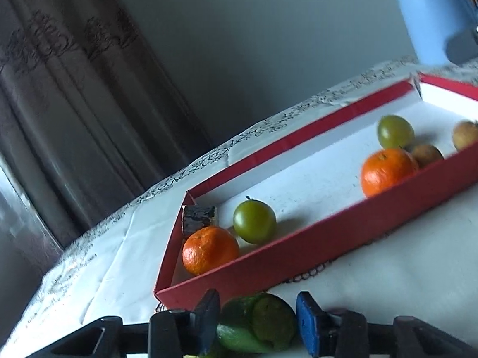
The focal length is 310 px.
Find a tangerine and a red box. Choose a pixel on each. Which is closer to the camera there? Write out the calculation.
Tangerine: pixel (209, 247), depth ≈ 22.5 cm
Red box: pixel (340, 140), depth ≈ 33.6 cm
Comparison: 22.5 < 33.6
Answer: tangerine
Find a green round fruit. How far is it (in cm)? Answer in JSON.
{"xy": [395, 132], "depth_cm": 24.3}
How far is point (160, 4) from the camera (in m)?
1.019
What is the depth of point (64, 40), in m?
0.732
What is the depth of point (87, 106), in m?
0.818
